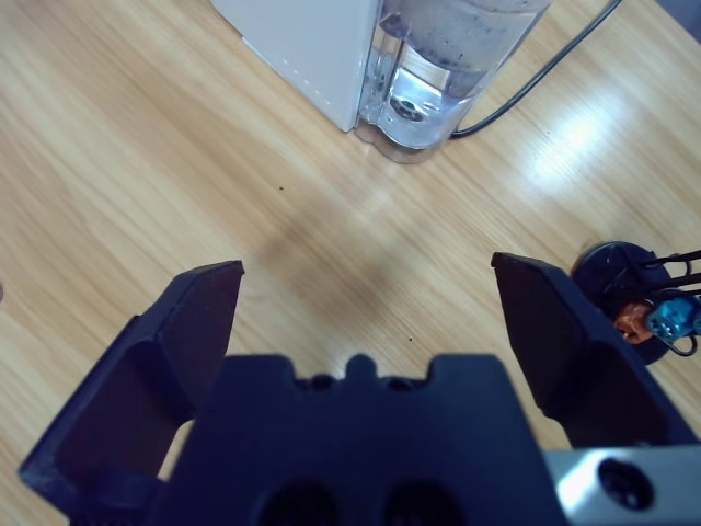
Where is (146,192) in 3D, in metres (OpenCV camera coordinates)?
(-0.164, -0.067, 0.249)

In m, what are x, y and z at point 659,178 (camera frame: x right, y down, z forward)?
(0.304, -0.102, 0.322)

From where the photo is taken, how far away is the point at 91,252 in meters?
0.236

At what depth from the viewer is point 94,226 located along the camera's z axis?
0.786ft

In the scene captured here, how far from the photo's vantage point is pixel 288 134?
0.274 metres

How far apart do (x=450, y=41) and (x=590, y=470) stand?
0.639ft

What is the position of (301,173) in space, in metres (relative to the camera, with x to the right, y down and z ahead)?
(-0.048, -0.087, 0.269)

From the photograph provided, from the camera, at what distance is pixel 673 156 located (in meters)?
0.329

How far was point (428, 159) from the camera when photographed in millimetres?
285

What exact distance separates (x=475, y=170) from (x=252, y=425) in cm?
29.9

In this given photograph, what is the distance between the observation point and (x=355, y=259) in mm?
263

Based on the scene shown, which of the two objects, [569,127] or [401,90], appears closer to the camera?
[401,90]

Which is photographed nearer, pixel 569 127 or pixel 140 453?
pixel 140 453

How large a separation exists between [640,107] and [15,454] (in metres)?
0.619

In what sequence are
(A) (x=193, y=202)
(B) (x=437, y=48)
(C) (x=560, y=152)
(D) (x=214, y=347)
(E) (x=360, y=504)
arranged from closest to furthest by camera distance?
(E) (x=360, y=504) < (D) (x=214, y=347) < (B) (x=437, y=48) < (A) (x=193, y=202) < (C) (x=560, y=152)

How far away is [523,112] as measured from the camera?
31.1 cm

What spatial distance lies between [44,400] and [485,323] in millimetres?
328

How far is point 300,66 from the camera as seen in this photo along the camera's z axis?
0.826 ft

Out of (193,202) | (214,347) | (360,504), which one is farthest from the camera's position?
(193,202)

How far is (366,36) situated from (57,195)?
24.9cm

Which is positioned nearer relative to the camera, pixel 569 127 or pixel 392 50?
pixel 392 50

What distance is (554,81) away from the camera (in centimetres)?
32.3
